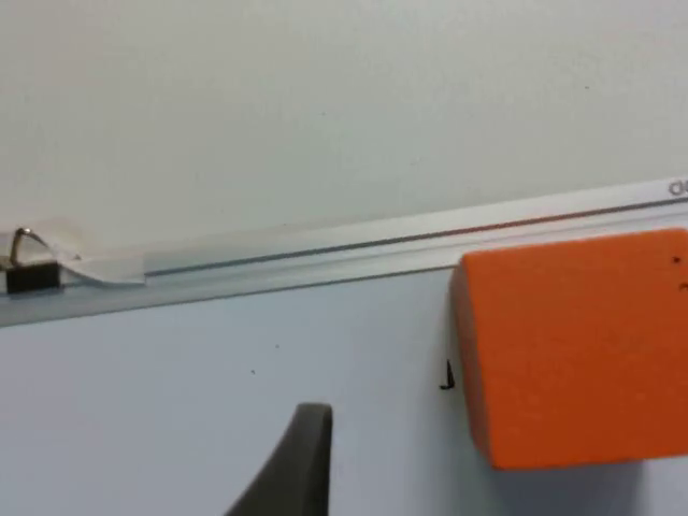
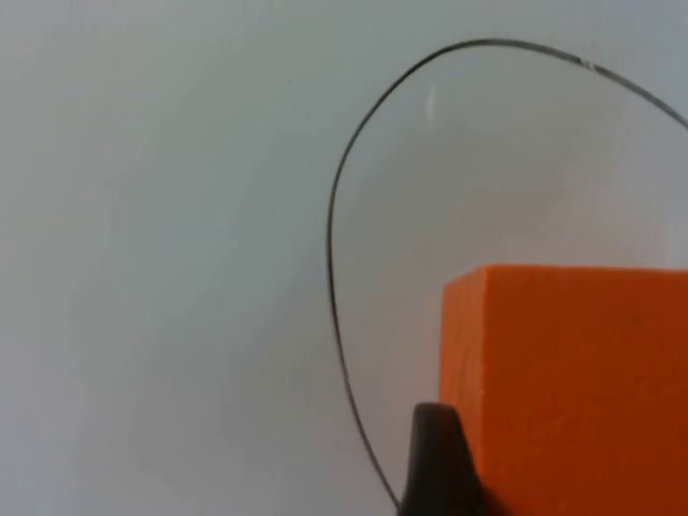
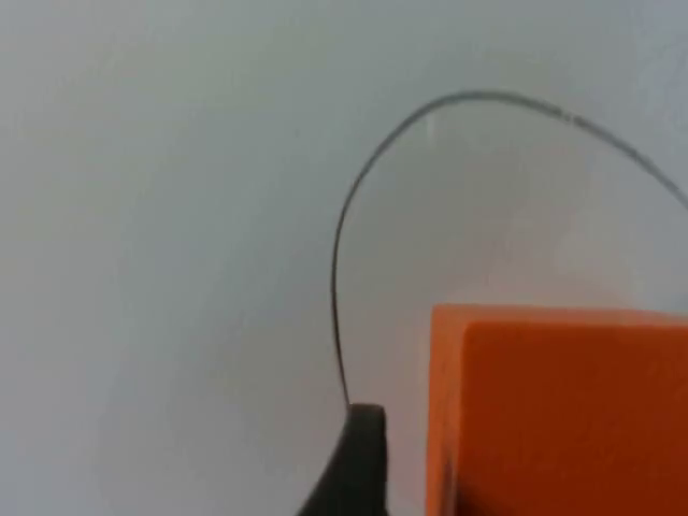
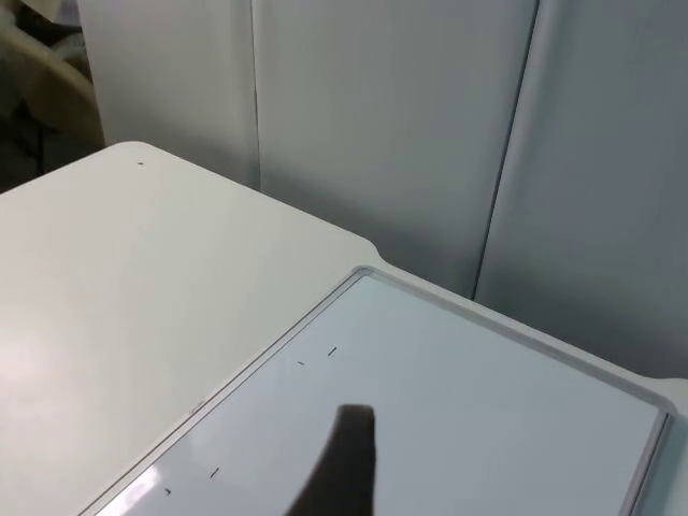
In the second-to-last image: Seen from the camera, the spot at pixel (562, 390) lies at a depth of 10 cm.
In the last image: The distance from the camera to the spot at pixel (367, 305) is 78 cm.
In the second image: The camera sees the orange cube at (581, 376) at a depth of 9 cm.
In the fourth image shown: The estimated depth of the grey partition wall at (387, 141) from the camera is 86 cm.
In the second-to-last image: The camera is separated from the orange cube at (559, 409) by 10 cm.
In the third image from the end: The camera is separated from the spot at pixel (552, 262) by 14 cm.
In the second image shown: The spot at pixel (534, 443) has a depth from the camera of 9 cm.
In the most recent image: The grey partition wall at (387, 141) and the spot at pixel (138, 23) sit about 47 cm from each other.
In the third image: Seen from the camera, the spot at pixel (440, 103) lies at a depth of 16 cm.
